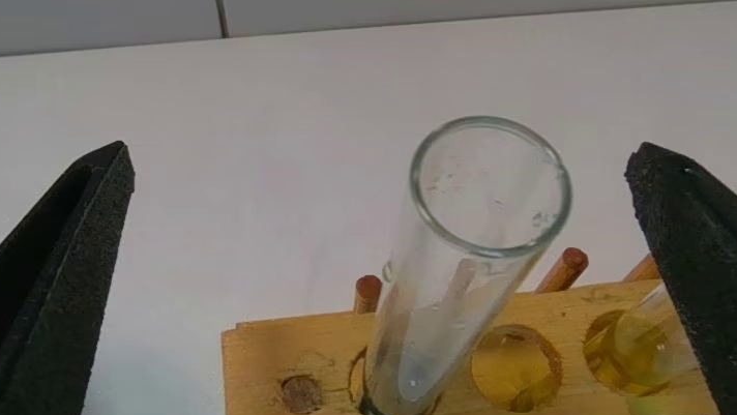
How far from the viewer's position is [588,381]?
172mm

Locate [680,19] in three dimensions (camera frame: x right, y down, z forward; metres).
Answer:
(0.167, -0.101, 0.365)

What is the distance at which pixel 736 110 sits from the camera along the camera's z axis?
33.5cm

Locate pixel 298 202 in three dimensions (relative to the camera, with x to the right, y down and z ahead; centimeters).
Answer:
(-3.1, -0.2, 29.4)

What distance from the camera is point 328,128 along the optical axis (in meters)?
0.314

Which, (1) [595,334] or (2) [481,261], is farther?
(1) [595,334]

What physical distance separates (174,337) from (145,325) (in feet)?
0.043

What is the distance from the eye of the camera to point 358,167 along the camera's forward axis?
0.305 meters

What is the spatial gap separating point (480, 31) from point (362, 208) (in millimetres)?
125

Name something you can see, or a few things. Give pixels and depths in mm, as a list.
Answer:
- upright tube (457,273): 89 mm

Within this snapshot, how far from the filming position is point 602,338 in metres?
0.174

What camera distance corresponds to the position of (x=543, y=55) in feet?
1.134

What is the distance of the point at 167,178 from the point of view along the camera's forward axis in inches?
11.66

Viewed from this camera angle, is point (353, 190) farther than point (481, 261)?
Yes

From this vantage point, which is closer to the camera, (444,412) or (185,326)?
(444,412)

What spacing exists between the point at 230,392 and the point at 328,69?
205mm

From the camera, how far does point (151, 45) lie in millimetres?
334

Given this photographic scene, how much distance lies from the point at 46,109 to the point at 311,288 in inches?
6.26
